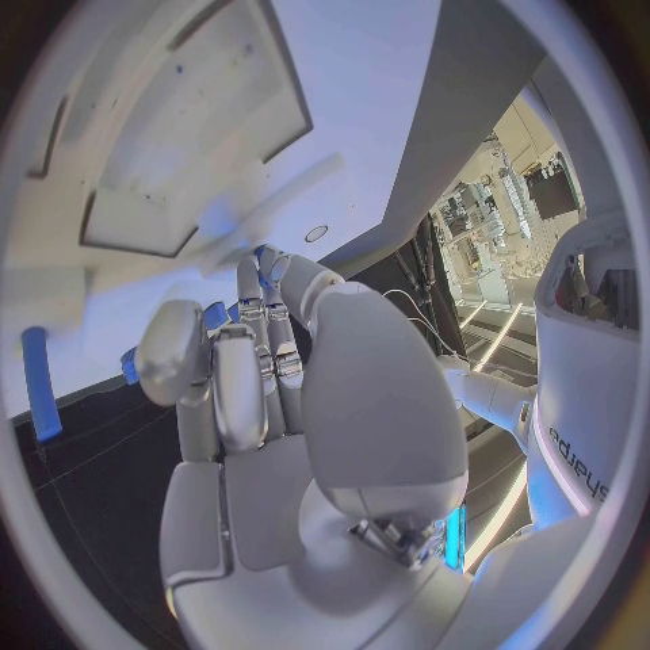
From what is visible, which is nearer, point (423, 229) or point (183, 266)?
point (183, 266)

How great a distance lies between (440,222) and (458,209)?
0.369m

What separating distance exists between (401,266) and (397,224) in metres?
0.382

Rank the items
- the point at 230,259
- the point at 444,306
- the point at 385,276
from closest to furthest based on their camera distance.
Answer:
the point at 230,259, the point at 385,276, the point at 444,306

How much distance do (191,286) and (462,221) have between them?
136.92 inches

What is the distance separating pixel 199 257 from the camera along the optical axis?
0.320 ft

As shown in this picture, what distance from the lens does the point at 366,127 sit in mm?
71

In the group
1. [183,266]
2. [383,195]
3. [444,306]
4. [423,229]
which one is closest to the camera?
[183,266]

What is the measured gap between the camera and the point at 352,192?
12.6 cm

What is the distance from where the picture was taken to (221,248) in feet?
0.336

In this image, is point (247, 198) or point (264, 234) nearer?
point (247, 198)

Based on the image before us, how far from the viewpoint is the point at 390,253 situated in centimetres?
57.2

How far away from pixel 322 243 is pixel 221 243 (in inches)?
4.43

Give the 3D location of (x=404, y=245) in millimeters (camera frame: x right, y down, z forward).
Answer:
(330, -242, 633)

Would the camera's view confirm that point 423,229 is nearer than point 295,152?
No

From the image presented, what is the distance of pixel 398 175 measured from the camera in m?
0.130

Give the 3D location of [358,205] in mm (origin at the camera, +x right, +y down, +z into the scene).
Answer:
(36, -86, 149)

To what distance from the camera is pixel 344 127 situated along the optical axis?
0.220ft

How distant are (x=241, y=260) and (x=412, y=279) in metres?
0.643

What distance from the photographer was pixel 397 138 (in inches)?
3.40

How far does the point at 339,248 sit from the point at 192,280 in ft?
0.608

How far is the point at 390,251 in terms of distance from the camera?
1.706 ft

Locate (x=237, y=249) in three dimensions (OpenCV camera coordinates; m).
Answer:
(-0.055, -0.040, 0.112)
